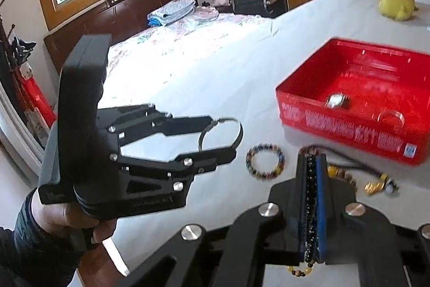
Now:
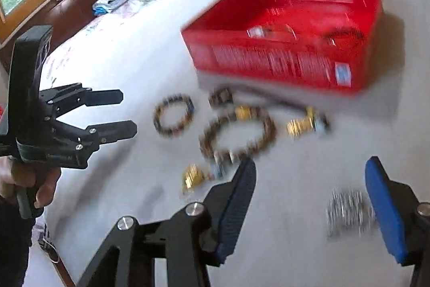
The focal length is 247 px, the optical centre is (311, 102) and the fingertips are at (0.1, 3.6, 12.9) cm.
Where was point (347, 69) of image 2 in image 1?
[414, 148]
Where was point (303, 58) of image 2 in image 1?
[382, 135]
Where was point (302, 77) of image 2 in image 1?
[377, 146]
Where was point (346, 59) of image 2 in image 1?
[415, 141]
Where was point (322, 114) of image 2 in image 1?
[392, 180]
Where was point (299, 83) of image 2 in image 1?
[373, 149]
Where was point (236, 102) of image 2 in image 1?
[327, 162]
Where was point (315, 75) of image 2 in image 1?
[388, 148]
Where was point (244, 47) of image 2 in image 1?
[335, 118]
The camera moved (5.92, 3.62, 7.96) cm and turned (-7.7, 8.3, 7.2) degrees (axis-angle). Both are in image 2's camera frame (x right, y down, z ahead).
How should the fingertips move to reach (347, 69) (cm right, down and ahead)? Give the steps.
Match in image 1: (414, 148)
Lens distortion: too large to triangulate
Estimated depth ≈ 24.5 cm
Right of the camera = (x - centre x) × depth / focal length = (347 - 311) × 24.5 / 247 = 3.6 cm
Down from the camera = (y - centre y) × depth / focal length = (69 - 102) × 24.5 / 247 = -3.3 cm
Offset = (right, down, depth) - fingertips = (3.6, -3.3, 24.5) - (0.1, 3.6, 12.9) = (3.5, -6.9, 11.6) cm
Between the fingers? no
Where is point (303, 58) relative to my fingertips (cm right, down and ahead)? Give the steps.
Match in image 1: (382, 135)
Lens distortion: too large to triangulate
Estimated depth ≈ 25.3 cm
Right of the camera = (x - centre x) × depth / focal length = (303 - 311) × 25.3 / 247 = -0.8 cm
Down from the camera = (y - centre y) × depth / focal length = (58 - 102) × 25.3 / 247 = -4.5 cm
Offset = (right, down, depth) - fingertips = (-0.8, -4.5, 25.3) - (0.1, 3.6, 12.9) = (-0.9, -8.1, 12.4) cm
Between the fingers? no
